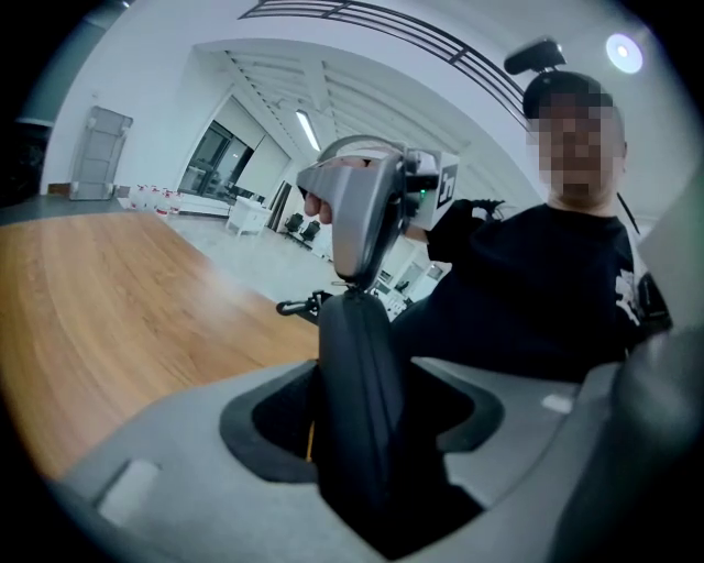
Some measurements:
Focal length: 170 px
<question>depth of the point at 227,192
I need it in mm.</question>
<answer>Roughly 3234 mm</answer>
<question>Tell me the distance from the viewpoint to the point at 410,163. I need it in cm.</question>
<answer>Roughly 12.5 cm</answer>
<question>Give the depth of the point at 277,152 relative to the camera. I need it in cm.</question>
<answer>Roughly 364.3 cm</answer>
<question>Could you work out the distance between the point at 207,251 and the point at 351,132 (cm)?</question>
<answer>Roughly 283.1 cm</answer>
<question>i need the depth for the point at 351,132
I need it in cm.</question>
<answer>Roughly 203.3 cm</answer>
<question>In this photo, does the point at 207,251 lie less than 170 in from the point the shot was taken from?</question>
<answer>Yes</answer>
